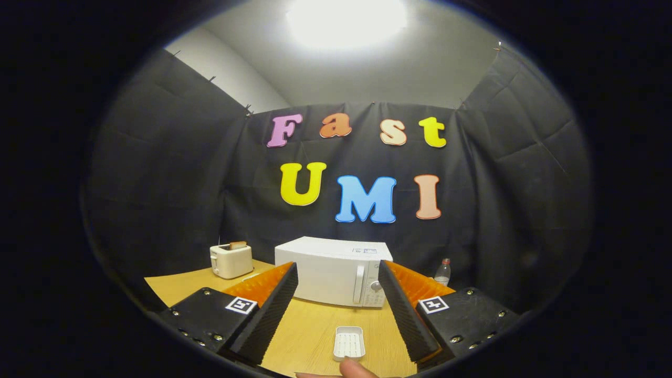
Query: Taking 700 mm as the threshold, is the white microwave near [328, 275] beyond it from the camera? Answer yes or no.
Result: No.
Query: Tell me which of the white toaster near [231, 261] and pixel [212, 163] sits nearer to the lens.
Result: The white toaster near [231, 261] is nearer the lens.
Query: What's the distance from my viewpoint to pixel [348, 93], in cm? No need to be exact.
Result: I'd estimate 211 cm.
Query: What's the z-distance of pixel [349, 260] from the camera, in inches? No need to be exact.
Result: I'd say 19 in.
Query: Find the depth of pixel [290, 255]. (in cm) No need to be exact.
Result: That's 52 cm.
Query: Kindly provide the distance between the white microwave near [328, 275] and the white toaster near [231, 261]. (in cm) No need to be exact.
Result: 46 cm or so.
